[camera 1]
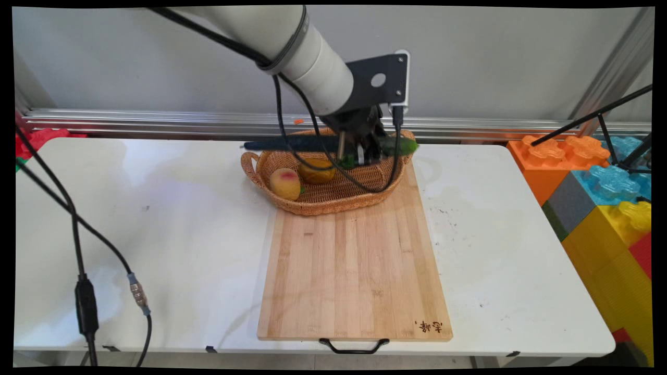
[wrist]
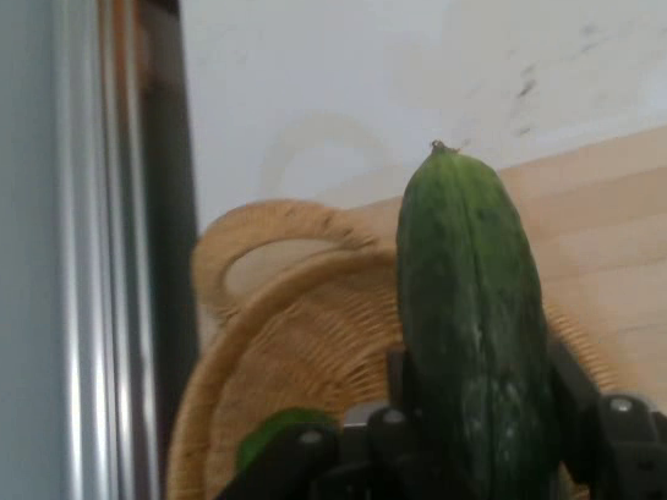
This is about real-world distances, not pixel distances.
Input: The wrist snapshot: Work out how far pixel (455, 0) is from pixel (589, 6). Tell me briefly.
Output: About 8.3cm, straight-line.
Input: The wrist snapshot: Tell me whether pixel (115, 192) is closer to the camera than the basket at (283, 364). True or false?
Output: False.
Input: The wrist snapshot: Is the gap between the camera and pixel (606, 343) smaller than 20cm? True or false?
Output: False.
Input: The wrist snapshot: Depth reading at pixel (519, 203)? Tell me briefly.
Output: Estimated at 42.1cm.
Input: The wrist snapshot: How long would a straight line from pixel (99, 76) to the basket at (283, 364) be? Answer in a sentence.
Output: They're about 26.6cm apart.
